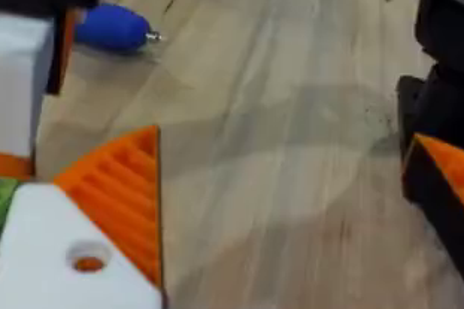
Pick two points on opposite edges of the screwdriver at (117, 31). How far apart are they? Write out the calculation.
Real size ~ 4.9 cm
Edge pixels: (113, 53), (123, 6)
Size in the image = sqrt((123 - 113)**2 + (53 - 6)**2) = 48 px
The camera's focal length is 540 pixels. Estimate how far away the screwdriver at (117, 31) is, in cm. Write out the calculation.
Distance from the camera = focal length * real size / size in the image = 540 * 4.9 / 48 = 55.1 cm
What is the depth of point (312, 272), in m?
0.362
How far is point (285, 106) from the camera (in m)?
0.522
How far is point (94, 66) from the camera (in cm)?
55.1
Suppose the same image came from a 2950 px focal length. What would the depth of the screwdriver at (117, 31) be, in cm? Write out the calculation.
Distance from the camera = focal length * real size / size in the image = 2950 * 4.9 / 48 = 301.1 cm
